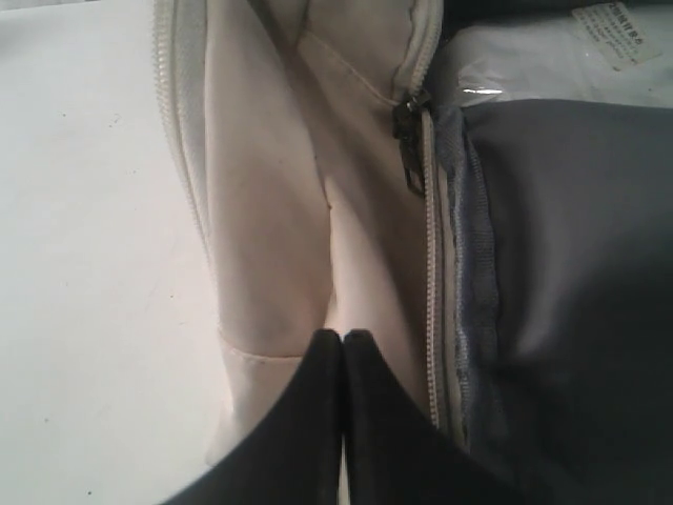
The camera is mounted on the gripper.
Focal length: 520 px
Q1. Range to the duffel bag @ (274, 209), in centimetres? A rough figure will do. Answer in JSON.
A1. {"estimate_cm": 14}

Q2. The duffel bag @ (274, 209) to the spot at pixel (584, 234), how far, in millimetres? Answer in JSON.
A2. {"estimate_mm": 77}

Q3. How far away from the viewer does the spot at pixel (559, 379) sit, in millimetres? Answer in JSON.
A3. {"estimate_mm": 127}

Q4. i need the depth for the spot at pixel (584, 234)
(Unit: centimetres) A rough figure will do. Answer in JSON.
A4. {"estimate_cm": 13}

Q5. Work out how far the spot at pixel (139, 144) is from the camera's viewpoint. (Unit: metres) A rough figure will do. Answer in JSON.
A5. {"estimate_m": 0.43}

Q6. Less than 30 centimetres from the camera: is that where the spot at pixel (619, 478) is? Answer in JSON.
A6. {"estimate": true}

